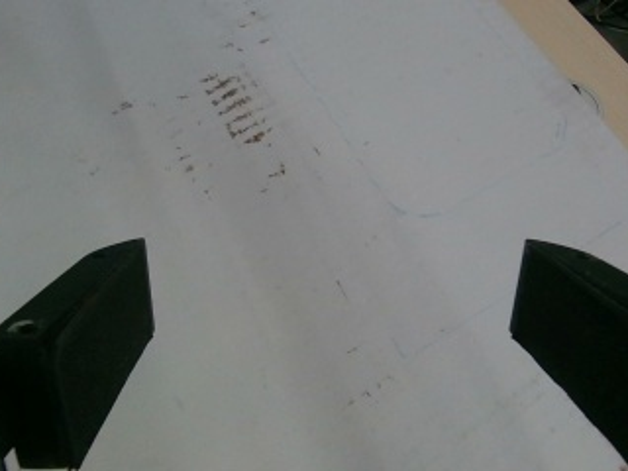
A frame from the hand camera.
Figure out whether the spot at pixel (291, 364) or the spot at pixel (71, 379) is nearer the camera.
=> It looks like the spot at pixel (71, 379) is nearer.
Figure out whether the spot at pixel (466, 156) or the spot at pixel (295, 309) is nearer the camera.
=> It looks like the spot at pixel (295, 309) is nearer.
Figure out whether the spot at pixel (138, 132) or the spot at pixel (189, 330) is nearer the camera.
=> It looks like the spot at pixel (189, 330) is nearer.
Using depth, how far is the spot at pixel (481, 128) from the spot at pixel (71, 379)?
=> approx 347 millimeters
From this vantage point, how far off is the spot at pixel (481, 128)?
=> Approximately 346 millimeters.
How far apart, point to point, are the spot at pixel (189, 330) and the spot at pixel (291, 364)?
=> I'd say 69 millimeters.
